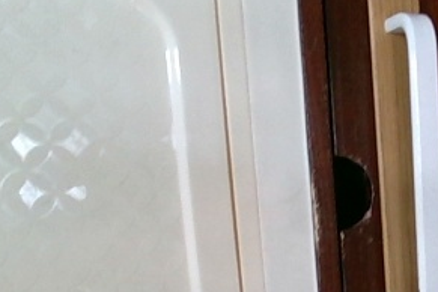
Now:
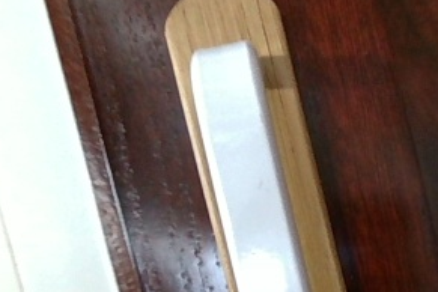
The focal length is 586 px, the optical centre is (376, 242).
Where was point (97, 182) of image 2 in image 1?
[306, 50]
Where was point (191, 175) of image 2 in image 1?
[368, 57]
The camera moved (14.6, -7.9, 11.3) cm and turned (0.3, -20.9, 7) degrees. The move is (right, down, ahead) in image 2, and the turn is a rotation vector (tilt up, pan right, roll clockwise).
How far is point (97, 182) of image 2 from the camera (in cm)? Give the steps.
In image 1: (306, 50)
Lens distortion: small
Without the rotation = (306, 50) rotated by (-0.3, 20.9, -7) degrees = (499, 47)
Parallax in x = 499 − 97 = 402 px
Pixels from centre = 499 − 376 = 123 px
Depth = (focal length × move right − pixels from centre × move ahead) ÷ parallax = (586 × 14.6 − 123 × 11.3) ÷ 402 = (8555.6 − 1389.9) ÷ 402 = 7165.7 ÷ 402 = 17.8 cm
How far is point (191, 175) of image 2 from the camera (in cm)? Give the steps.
In image 1: (368, 57)
Lens distortion: small
Without the rotation = (368, 57) rotated by (-0.3, 20.9, -7) degrees = (565, 39)
Parallax in x = 565 − 191 = 374 px
Pixels from centre = 565 − 376 = 189 px
Depth = (focal length × move right − pixels from centre × move ahead) ÷ parallax = (586 × 14.6 − 189 × 11.3) ÷ 374 = (8555.6 − 2135.7) ÷ 374 = 6419.9 ÷ 374 = 17.2 cm
